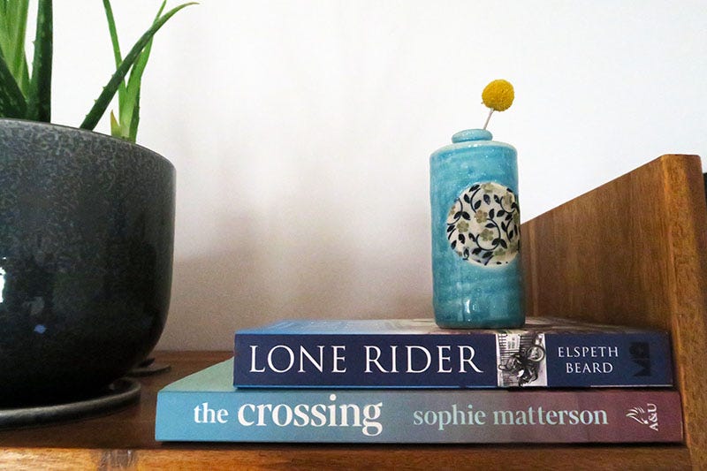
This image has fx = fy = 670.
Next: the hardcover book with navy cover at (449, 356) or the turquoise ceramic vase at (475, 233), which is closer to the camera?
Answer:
the hardcover book with navy cover
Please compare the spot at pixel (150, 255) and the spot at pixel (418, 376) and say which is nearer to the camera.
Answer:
the spot at pixel (418, 376)
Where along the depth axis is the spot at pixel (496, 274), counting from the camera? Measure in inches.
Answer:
about 13 in
